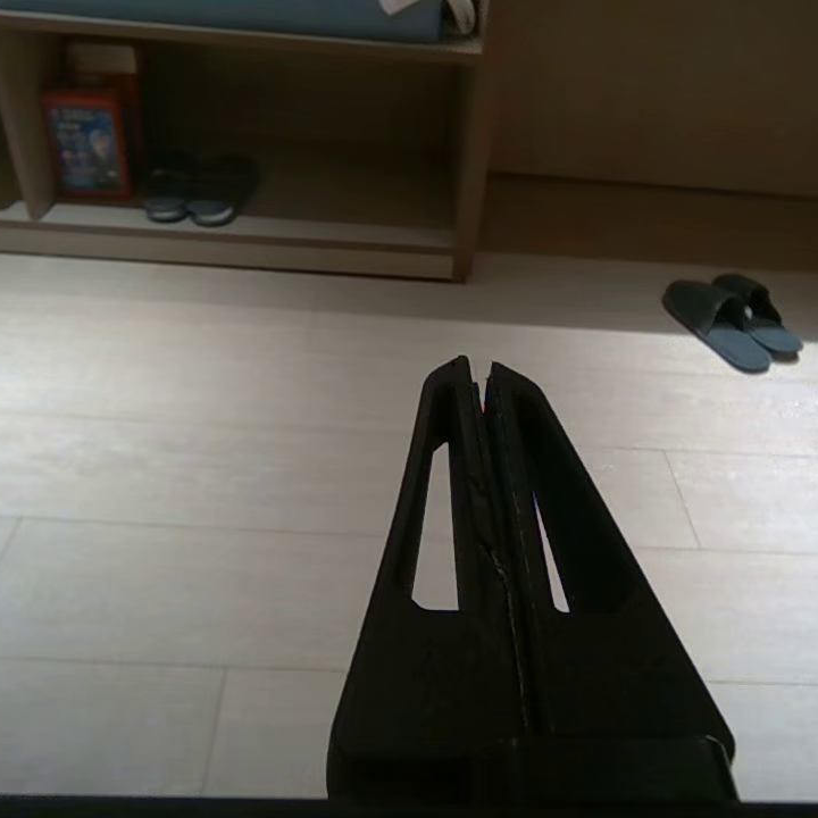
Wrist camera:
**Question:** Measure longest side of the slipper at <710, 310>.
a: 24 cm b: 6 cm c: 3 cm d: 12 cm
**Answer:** a

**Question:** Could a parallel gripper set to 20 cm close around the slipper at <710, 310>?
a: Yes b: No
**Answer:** a

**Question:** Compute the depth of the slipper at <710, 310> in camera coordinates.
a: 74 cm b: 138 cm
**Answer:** b

